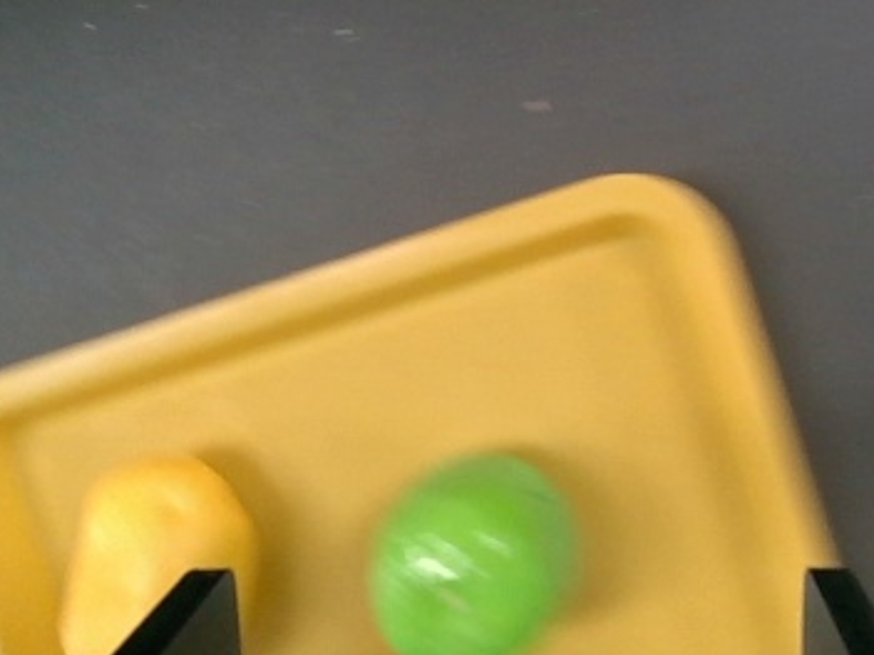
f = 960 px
Q: How wide is the apple from the gripper's point of view?
A: 8.1 cm
Q: What depth would a depth sensor at the camera report for the potato?
A: 33.9 cm
Q: Distance between the tray at (338, 286) and the apple at (475, 564) please
A: 11.2 cm
